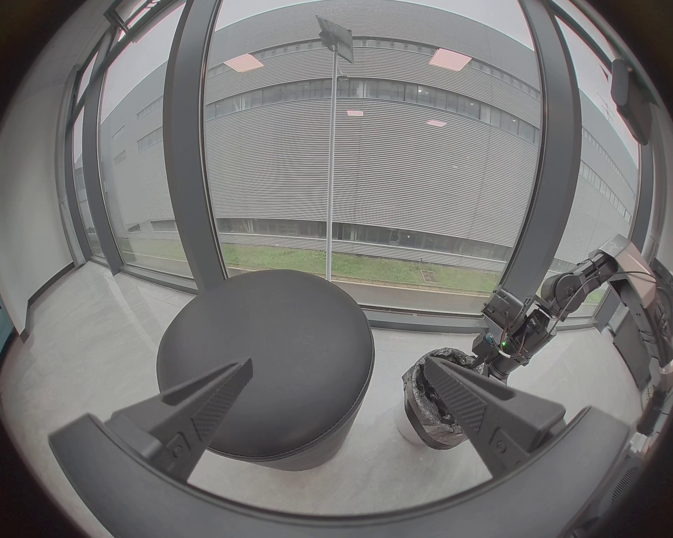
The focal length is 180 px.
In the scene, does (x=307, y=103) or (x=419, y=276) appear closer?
(x=307, y=103)

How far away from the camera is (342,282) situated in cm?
82.9

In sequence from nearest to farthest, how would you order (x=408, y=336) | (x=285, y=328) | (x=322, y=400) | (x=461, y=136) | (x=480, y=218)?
1. (x=322, y=400)
2. (x=285, y=328)
3. (x=461, y=136)
4. (x=480, y=218)
5. (x=408, y=336)

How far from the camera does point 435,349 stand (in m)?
0.69

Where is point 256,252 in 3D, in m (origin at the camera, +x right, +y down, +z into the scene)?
(-0.378, -0.084, 0.808)

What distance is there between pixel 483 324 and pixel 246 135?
136.0cm

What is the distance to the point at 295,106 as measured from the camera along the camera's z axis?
0.50 m

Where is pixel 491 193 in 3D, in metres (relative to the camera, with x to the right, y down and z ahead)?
(0.591, -0.294, 0.535)

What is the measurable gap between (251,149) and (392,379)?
3.332 ft

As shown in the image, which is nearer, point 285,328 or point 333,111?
point 285,328

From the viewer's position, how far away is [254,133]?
553 mm

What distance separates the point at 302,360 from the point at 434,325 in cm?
77.0

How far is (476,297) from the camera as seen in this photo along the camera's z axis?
0.76 metres

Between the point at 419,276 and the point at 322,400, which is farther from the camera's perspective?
the point at 419,276

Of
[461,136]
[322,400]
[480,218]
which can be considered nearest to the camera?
[322,400]

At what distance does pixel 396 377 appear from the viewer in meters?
0.59

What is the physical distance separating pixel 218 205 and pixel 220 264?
29.6 cm

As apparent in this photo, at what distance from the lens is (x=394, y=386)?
56.2cm

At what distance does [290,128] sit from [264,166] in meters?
0.18

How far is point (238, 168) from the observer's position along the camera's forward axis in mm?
625

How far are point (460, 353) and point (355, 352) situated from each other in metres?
0.39

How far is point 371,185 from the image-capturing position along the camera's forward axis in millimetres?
609

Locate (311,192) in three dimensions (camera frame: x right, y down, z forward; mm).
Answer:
(-95, -289, 648)
